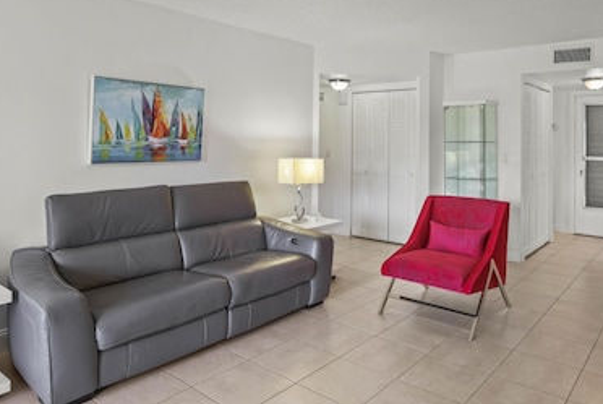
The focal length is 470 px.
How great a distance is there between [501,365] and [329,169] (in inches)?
165

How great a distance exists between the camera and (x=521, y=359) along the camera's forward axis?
120 inches

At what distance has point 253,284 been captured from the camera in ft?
11.1

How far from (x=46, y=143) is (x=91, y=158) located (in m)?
0.31

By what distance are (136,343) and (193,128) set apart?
194 centimetres

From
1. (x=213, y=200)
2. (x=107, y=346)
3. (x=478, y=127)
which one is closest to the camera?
(x=107, y=346)

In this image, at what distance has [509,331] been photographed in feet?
11.4

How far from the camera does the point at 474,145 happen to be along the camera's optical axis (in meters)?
5.45

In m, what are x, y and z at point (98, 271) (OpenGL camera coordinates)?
(-1.33, -0.44, -3.22)

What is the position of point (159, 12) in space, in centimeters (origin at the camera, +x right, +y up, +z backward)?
(-117, 159, -382)

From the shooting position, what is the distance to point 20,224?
3289mm

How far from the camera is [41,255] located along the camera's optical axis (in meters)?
3.07

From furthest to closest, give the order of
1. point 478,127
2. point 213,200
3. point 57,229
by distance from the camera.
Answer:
point 478,127 > point 213,200 > point 57,229

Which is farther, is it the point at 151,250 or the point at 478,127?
the point at 478,127

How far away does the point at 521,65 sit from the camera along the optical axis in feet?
16.5

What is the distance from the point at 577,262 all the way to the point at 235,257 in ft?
13.2

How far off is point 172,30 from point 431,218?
2805mm

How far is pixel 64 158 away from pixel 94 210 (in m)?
0.46

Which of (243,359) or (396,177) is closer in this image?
(243,359)

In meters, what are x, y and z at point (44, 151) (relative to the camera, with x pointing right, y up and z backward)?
(-1.77, 0.37, -3.33)

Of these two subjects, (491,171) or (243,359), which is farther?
(491,171)

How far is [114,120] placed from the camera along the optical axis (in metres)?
3.61

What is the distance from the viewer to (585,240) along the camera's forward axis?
6.44 meters
